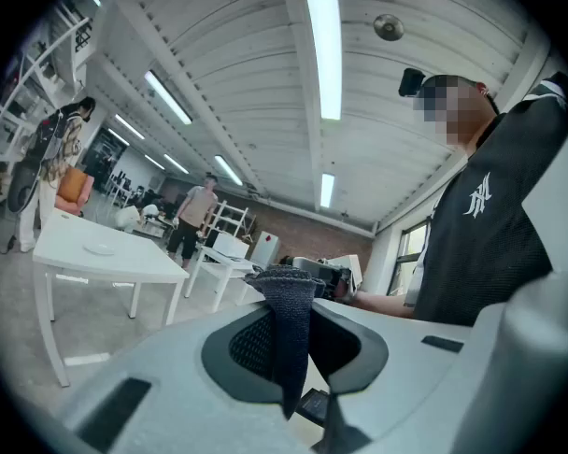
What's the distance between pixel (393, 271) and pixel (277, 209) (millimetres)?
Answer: Around 4033 millimetres.
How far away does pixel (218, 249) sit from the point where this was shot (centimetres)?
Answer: Around 204.8 centimetres.
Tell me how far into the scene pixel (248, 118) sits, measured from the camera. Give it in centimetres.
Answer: Around 218.0 centimetres.
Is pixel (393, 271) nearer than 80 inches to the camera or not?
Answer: No.
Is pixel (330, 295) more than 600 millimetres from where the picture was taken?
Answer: No.
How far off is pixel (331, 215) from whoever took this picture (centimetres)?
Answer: Around 450.0 centimetres.
